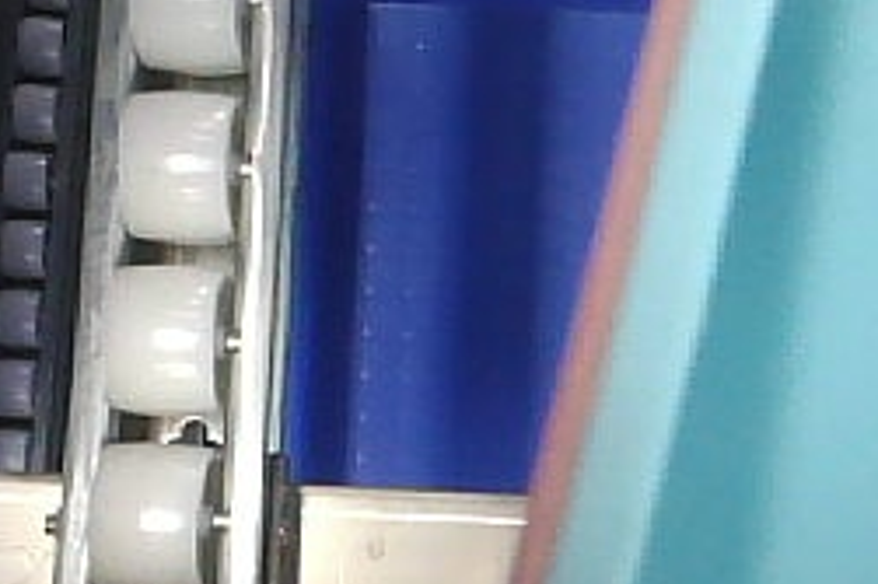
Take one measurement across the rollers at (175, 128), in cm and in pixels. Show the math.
True size: about 2.7 cm
Opposite edges: (113, 123), (256, 135)
Apparent size = sqrt((256 - 113)^2 + (135 - 123)^2) = 144 px
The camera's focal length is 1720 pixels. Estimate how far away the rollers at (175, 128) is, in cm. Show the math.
Distance from the camera = focal length * true size / apparent size = 1720 * 2.7 / 144 = 32.2 cm
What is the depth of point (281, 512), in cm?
33.3
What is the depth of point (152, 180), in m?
0.33
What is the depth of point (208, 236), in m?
0.33
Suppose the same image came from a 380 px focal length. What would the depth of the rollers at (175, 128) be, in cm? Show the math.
Distance from the camera = focal length * true size / apparent size = 380 * 2.7 / 144 = 7.1 cm
